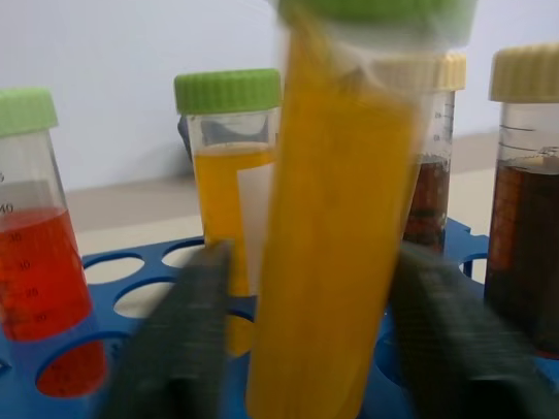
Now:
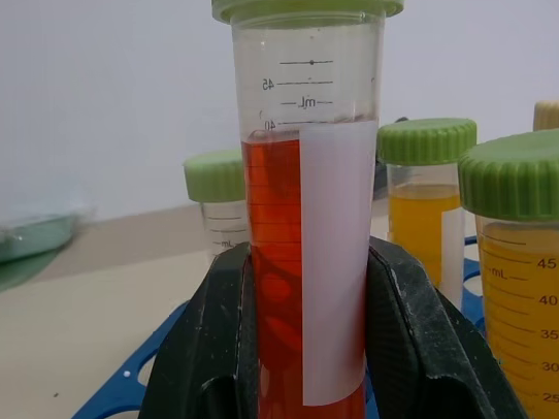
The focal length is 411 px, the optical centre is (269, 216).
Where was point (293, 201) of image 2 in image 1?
moved
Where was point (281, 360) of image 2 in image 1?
moved
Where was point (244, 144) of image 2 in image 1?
moved
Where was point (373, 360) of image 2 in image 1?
on the gripper
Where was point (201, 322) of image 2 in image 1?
on the gripper
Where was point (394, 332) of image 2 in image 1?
on the gripper
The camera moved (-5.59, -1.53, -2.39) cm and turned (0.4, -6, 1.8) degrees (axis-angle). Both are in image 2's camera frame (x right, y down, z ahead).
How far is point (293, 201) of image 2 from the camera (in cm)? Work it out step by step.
Same point in image 1: it moved, so can't triangulate
Depth by eye ≈ 7.4 cm
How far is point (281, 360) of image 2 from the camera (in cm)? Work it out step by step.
Same point in image 1: it moved, so can't triangulate
Depth by eye ≈ 8.6 cm
